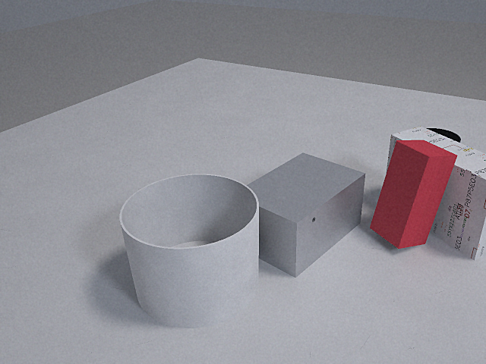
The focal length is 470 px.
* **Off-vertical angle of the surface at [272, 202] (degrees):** 90
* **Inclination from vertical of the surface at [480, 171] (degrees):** 90
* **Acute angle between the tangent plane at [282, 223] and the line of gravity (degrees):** 0
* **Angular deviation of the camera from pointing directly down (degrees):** 61
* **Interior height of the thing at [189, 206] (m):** 0.073
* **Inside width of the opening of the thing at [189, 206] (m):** 0.109
